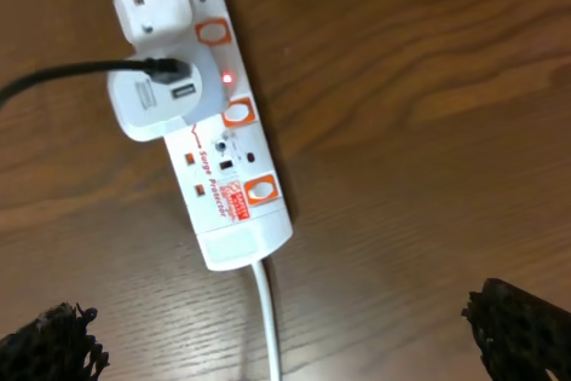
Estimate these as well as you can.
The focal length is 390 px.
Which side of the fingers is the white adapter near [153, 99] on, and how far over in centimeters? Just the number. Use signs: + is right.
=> -6.5
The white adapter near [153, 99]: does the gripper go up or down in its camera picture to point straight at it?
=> up
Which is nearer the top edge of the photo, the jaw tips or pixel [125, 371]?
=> the jaw tips
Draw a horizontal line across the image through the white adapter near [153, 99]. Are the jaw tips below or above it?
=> below
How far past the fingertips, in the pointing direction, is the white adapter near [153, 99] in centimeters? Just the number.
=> 15.4
